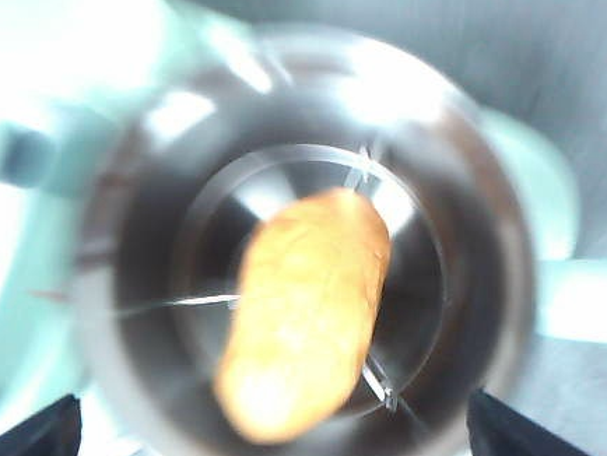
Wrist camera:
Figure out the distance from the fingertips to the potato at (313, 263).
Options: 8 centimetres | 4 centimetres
8 centimetres
